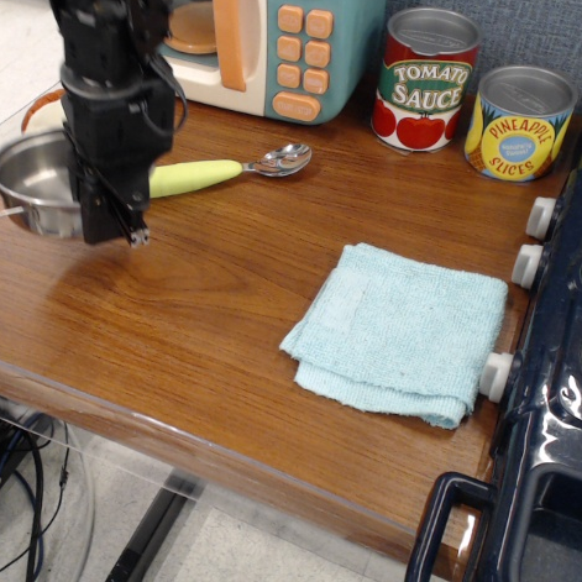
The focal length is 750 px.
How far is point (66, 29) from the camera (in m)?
0.342
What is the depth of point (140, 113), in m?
0.379
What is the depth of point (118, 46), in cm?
34.1
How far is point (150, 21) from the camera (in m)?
0.344
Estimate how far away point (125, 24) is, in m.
0.339
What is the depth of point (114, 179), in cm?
38.3
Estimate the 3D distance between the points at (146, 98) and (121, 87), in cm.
1.8
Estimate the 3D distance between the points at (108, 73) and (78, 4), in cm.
3.2
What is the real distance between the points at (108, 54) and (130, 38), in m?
0.014
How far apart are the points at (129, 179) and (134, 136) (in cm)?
2.3
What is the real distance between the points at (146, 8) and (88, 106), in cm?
5.4
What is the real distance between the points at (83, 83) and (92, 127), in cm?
2.3
